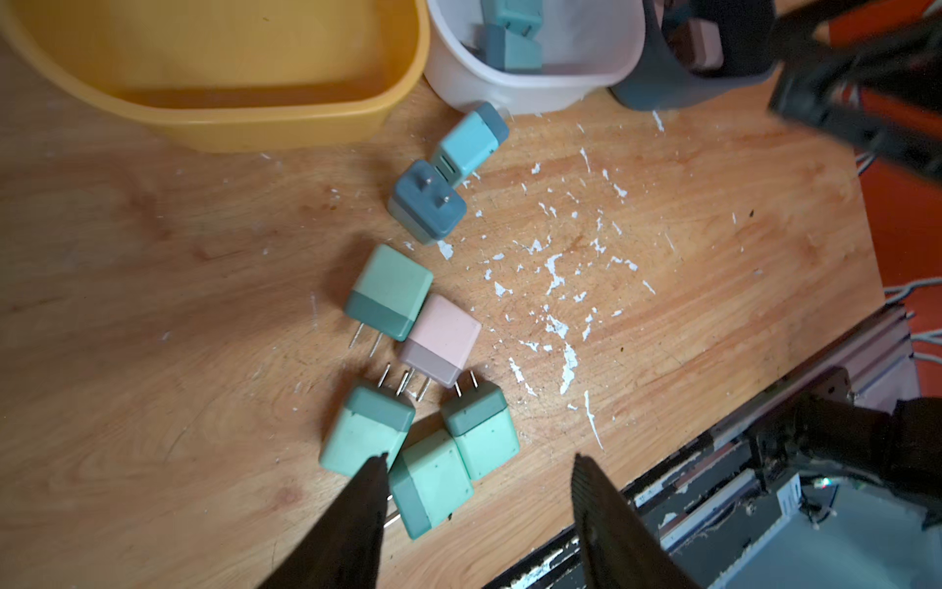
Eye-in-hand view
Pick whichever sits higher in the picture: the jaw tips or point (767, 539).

The jaw tips

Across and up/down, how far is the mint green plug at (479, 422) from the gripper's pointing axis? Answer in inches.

Right: 0.1 in and down: 3.3 in

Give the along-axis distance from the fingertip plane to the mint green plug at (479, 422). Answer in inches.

3.6 in

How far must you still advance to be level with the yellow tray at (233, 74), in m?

0.164 m

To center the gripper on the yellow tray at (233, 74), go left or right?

Left

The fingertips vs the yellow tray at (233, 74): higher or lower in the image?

Lower

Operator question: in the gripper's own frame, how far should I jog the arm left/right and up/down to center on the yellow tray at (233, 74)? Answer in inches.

Left: 5.7 in and up: 4.1 in

